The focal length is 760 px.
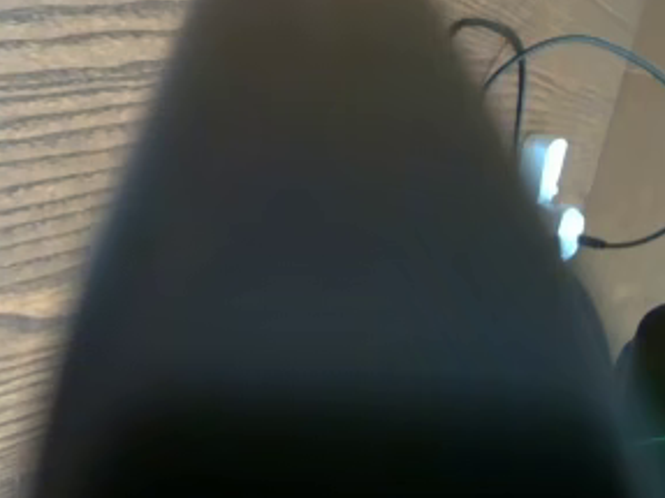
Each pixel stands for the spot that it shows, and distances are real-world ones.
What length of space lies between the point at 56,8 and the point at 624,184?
914 mm

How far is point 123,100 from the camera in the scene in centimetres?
24.8

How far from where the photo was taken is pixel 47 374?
0.259 metres

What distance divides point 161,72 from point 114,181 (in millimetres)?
42

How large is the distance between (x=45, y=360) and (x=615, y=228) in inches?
35.20

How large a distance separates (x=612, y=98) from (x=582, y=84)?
0.186 meters

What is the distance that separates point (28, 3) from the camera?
0.667 ft

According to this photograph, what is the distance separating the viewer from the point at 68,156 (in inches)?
9.24

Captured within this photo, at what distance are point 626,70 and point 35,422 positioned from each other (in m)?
0.910

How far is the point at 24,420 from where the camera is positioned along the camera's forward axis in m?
0.255

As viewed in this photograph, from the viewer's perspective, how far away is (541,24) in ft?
2.054

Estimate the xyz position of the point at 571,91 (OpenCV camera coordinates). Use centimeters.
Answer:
(23.5, -15.8, 77.5)

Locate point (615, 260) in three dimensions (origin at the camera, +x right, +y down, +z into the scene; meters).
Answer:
(0.357, 0.013, 1.016)

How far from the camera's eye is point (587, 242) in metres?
1.034

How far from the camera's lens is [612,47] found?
34.73 inches

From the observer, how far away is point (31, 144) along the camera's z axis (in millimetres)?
220

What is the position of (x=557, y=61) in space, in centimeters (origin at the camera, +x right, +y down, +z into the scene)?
(20.1, -17.1, 70.1)
